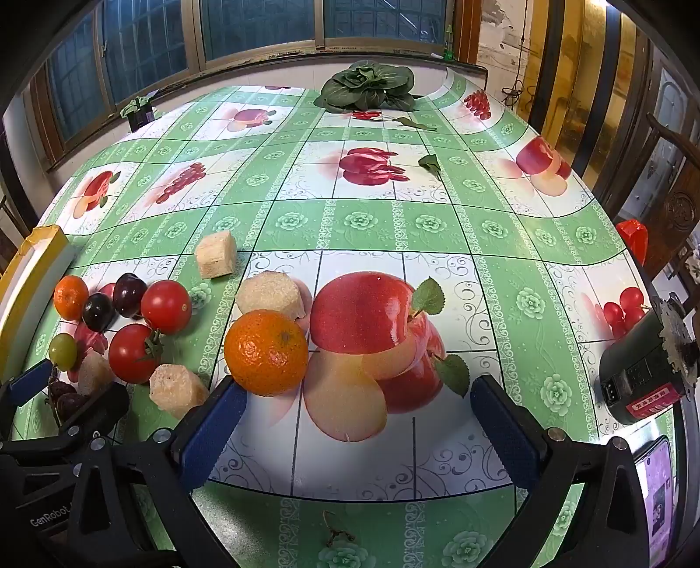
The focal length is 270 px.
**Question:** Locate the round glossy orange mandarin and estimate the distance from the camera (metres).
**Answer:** (266, 351), 0.092 m

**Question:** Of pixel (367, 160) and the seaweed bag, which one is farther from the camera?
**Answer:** Not in frame.

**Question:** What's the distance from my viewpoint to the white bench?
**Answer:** Not in the image.

